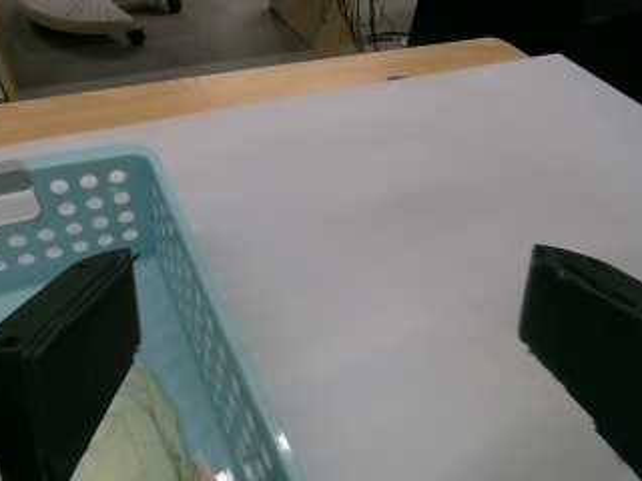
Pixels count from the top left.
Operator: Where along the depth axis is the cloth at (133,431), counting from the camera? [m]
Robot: approx. 0.198 m
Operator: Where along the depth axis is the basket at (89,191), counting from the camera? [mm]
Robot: approx. 233 mm
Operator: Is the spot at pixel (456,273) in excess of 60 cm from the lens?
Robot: nope
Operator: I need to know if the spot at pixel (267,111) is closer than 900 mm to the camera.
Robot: yep
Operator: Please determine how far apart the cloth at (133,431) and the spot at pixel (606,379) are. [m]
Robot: approx. 0.195 m
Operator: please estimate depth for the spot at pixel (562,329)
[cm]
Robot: approx. 8.1 cm
